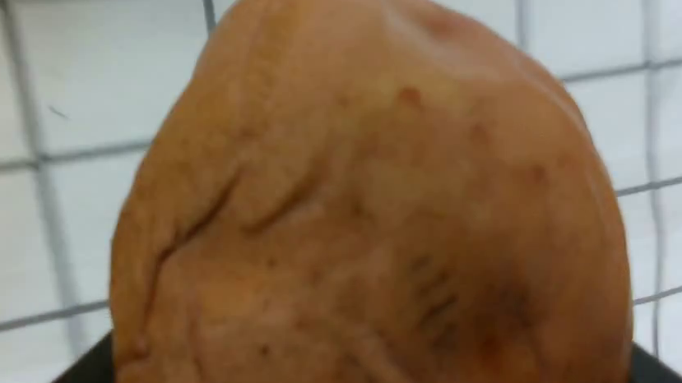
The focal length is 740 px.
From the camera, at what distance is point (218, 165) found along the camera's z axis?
8.2cm

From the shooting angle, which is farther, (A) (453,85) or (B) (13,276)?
(B) (13,276)

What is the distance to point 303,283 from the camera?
2.97 inches

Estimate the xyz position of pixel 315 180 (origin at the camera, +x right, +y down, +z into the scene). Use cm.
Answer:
(-0.3, -0.1, 7.5)

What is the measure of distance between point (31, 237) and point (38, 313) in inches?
0.80

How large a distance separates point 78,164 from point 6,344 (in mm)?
50

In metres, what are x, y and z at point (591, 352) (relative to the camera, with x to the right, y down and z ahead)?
(0.027, 0.017, 0.082)

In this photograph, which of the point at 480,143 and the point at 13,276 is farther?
the point at 13,276

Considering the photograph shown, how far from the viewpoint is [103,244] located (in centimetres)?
19.4

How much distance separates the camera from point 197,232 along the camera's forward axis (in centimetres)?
8.3

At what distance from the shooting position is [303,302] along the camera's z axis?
0.075 metres

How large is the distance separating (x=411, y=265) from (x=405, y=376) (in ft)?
0.036

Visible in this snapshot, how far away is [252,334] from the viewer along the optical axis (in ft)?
0.252

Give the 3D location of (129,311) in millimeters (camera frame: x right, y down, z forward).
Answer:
(-24, 14, 86)

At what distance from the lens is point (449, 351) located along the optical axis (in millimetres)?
75

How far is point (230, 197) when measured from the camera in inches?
3.17

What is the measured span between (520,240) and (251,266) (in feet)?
0.091

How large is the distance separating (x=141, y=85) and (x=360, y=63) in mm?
123

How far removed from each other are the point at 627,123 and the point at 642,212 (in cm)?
3.2

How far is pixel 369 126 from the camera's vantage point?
0.245 feet

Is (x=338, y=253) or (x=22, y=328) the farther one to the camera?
(x=22, y=328)
